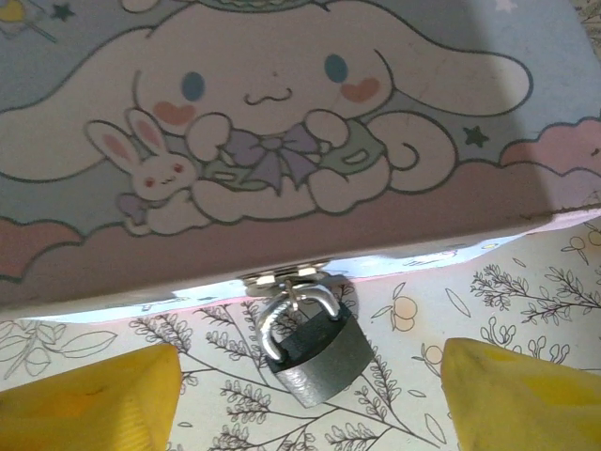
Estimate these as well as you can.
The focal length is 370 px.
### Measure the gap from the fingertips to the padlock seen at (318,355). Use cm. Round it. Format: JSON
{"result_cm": 2}

